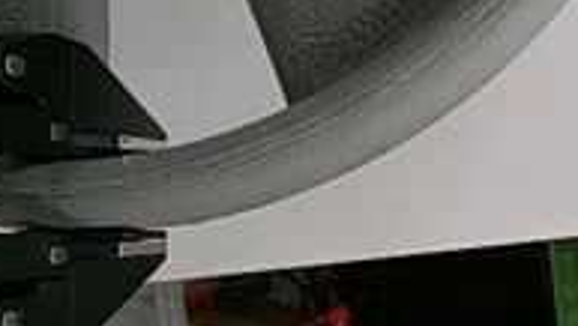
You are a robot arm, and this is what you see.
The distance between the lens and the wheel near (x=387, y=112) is 12.0 centimeters.
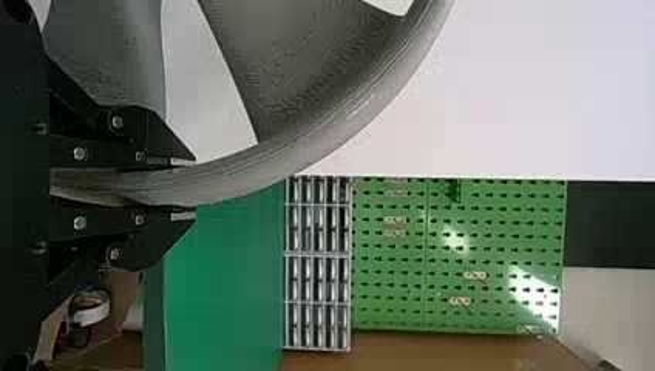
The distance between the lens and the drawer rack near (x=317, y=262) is 110.4 centimeters.
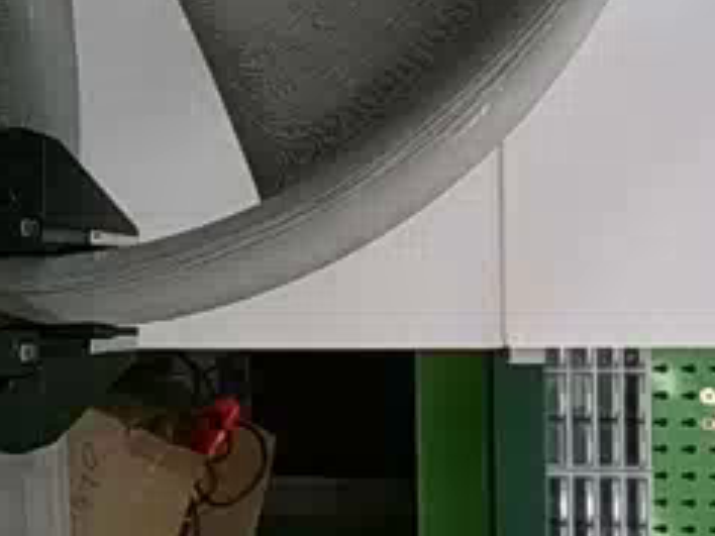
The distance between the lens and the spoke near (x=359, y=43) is 14.3 centimeters.
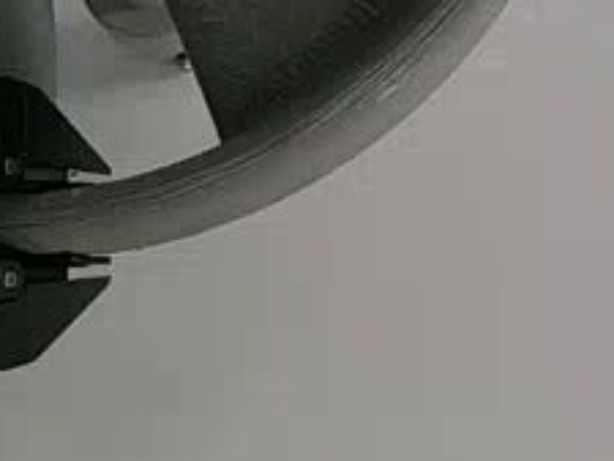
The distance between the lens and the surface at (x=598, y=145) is 33.9 centimeters.
